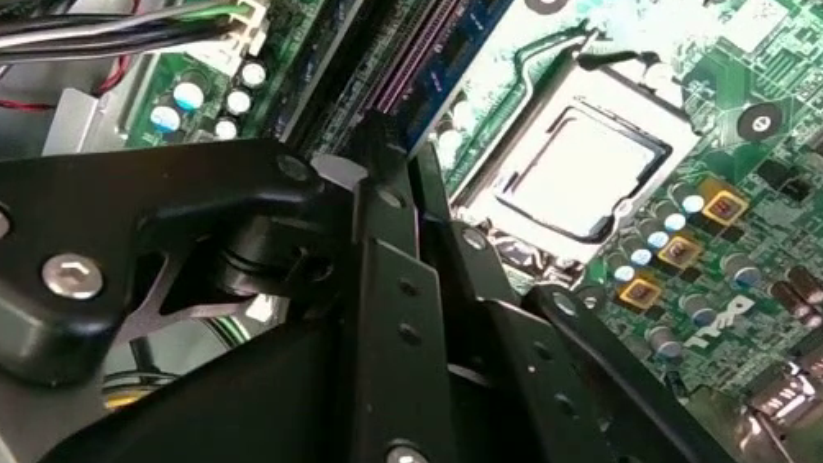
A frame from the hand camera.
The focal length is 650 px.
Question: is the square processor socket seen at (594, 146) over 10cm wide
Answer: Nope

